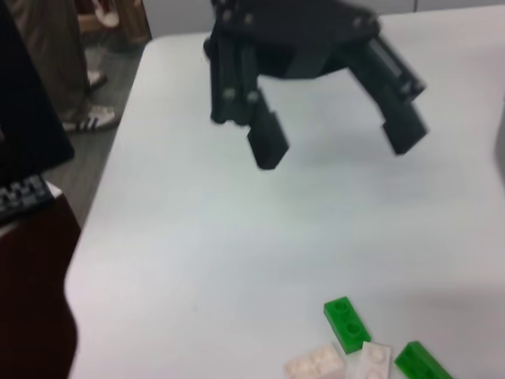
Q1. For a 3 cm opening, is the green block seen at (348, 327) narrow enough?
Options: No | Yes
A1. Yes

